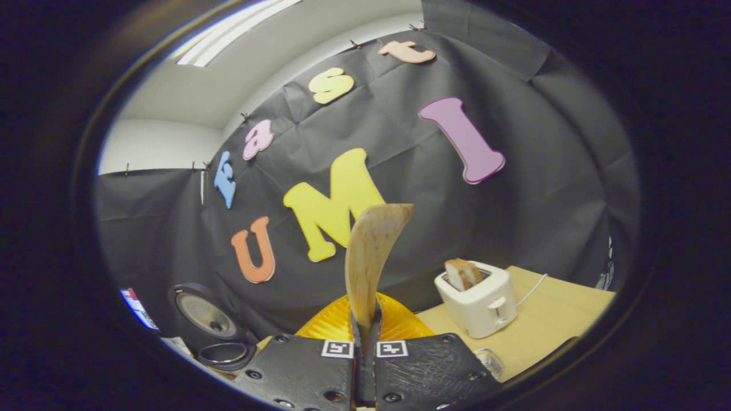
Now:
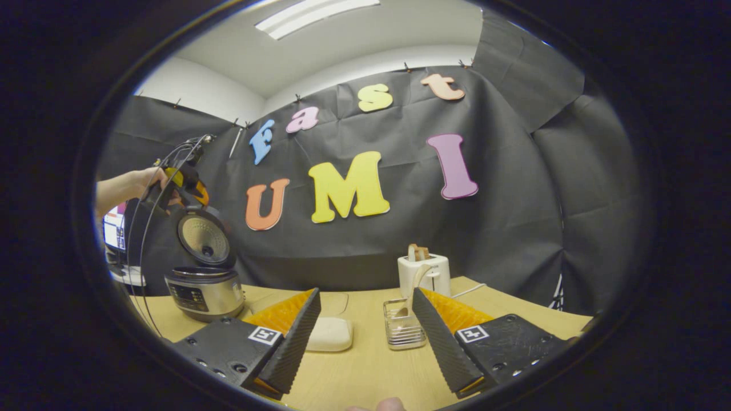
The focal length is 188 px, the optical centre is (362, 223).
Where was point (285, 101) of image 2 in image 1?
[235, 125]
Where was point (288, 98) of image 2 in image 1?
[237, 121]
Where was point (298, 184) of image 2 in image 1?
[278, 220]
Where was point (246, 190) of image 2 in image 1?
[230, 240]
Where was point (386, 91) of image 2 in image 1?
[341, 74]
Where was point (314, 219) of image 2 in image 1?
[312, 258]
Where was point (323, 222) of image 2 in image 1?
[324, 259]
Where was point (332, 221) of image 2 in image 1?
[334, 255]
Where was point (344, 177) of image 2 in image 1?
[327, 195]
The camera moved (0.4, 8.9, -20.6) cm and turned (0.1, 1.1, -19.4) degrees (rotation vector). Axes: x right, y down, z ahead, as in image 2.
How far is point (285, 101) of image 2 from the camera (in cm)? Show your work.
Match in image 1: (235, 125)
Lens distortion: too large to triangulate
Estimated depth: about 157.6 cm
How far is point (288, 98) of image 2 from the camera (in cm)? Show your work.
Match in image 1: (237, 121)
Lens distortion: too large to triangulate
Estimated depth: about 157.4 cm
